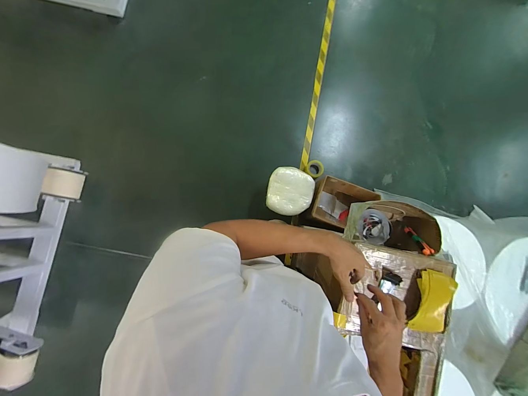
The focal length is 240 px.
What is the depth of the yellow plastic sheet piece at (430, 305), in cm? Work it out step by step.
Opposite edges: (439, 271), (425, 332)
Real size across the view: about 18.0 cm
Apparent size = sqrt((439 - 425)^2 + (332 - 271)^2) = 63 px
Depth = focal length * real size / apparent size = 240 * 18.0 / 63 = 68.6 cm
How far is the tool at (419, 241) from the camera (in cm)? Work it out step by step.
Opposite edges: (404, 227), (433, 255)
Real size across the view: about 13.3 cm
Apparent size = sqrt((433 - 404)^2 + (255 - 227)^2) = 40 px
Depth = focal length * real size / apparent size = 240 * 13.3 / 40 = 79.8 cm
